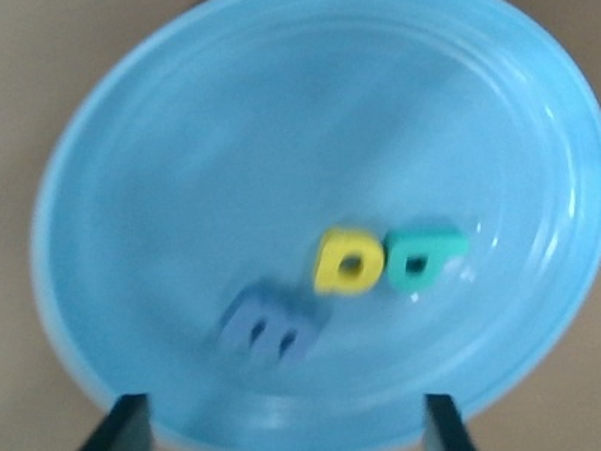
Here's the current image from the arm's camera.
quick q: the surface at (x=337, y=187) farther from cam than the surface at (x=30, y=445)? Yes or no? no
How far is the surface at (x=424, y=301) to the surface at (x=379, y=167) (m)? 0.064 m
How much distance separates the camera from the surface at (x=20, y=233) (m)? 0.206 m
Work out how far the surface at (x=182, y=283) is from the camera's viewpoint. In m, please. 0.218 m
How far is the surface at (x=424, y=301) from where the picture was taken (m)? 0.238 m
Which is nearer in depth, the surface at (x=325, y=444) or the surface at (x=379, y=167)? the surface at (x=379, y=167)
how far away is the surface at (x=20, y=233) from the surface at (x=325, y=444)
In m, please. 0.146 m
